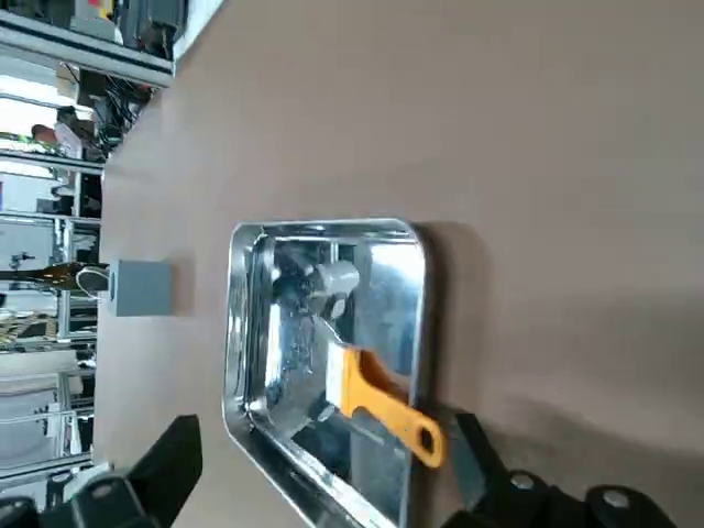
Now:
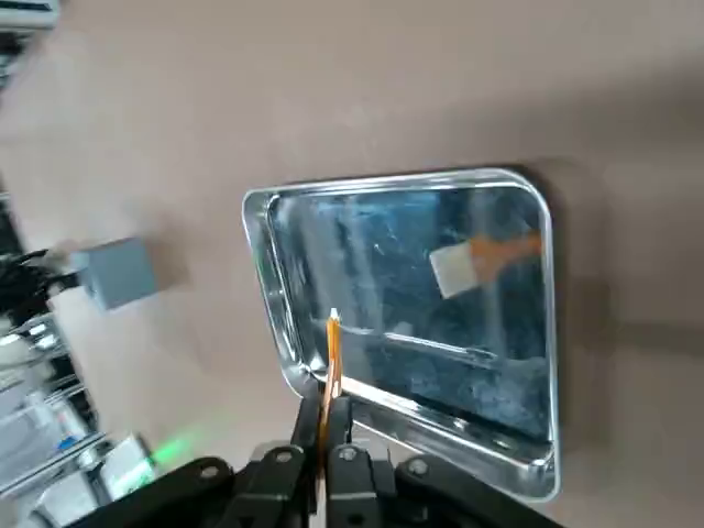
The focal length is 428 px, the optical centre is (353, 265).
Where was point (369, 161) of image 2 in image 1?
[330, 213]
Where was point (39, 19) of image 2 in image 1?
[162, 78]
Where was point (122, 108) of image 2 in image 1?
[190, 151]
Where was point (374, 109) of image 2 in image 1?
[342, 169]
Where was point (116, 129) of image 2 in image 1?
[181, 167]
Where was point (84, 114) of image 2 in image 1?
[166, 154]
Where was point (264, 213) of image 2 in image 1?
[250, 248]
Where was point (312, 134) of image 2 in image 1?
[299, 186]
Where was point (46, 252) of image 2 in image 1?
[108, 266]
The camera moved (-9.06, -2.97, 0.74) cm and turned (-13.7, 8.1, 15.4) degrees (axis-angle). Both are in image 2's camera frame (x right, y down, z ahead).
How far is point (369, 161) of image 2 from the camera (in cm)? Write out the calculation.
Same point in image 1: (330, 213)
Lens distortion: small
Without the rotation = (330, 213) rotated by (13.7, -8.1, -15.4) degrees = (237, 120)
Disparity in x = 237 - 369 = -132 px
Pixels from centre = 237 - 353 = -116 px
Depth = (focal length · move right - pixels from centre · move ahead) / disparity = (428 · (-9.06) - (-116) · 0.74) / (-132) = (-3877.68 - (-85.84)) / (-132) = -3791.84 / (-132) = 28.7 cm
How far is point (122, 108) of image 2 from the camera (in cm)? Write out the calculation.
Same point in image 1: (190, 151)
Lens distortion: small
Without the rotation = (190, 151) rotated by (13.7, -8.1, -15.4) degrees = (53, 86)
Disparity in x = 53 - 122 = -69 px
Pixels from centre = 53 - 353 = -300 px
Depth = (focal length · move right - pixels from centre · move ahead) / disparity = (428 · (-9.06) - (-300) · 0.74) / (-69) = (-3877.68 - (-222)) / (-69) = -3655.68 / (-69) = 53.0 cm
